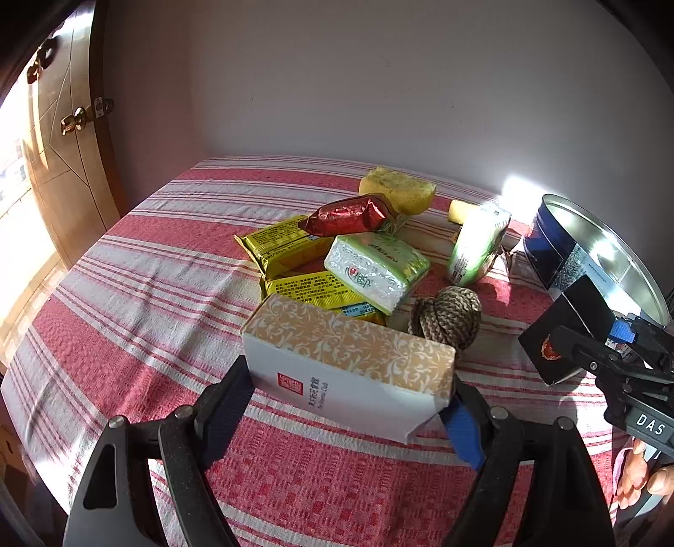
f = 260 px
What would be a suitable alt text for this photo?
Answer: A gripper works over a table with a red-and-white striped cloth and a pile of assorted small items.
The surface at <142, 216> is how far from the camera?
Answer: 0.275 meters.
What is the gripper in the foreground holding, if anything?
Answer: It is holding a white box with a gold floral pattern on one side.
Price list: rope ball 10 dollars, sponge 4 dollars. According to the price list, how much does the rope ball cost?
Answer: 10 dollars
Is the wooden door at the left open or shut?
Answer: Open
